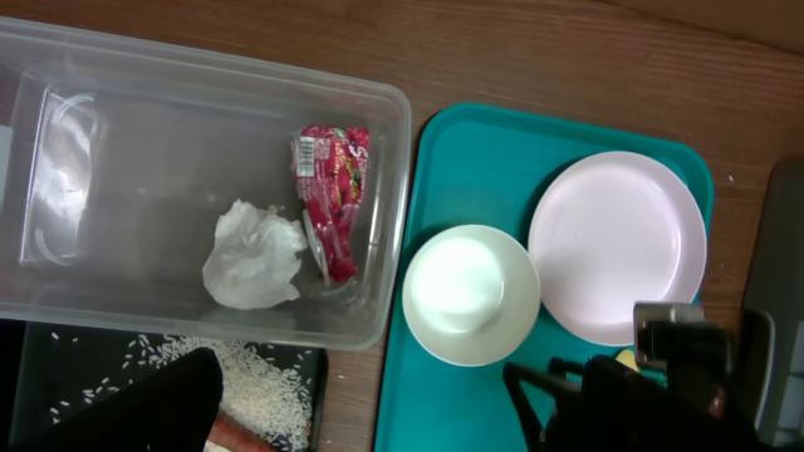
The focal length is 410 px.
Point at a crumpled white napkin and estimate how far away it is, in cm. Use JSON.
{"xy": [256, 256], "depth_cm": 31.9}
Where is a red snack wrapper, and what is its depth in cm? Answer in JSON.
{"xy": [333, 188], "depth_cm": 36.1}
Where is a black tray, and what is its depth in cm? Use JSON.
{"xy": [74, 377], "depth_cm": 35.6}
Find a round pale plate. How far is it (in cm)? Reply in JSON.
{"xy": [614, 245], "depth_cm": 41.2}
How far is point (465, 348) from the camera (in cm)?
38.1
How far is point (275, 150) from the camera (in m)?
0.37
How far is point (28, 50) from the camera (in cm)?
27.8
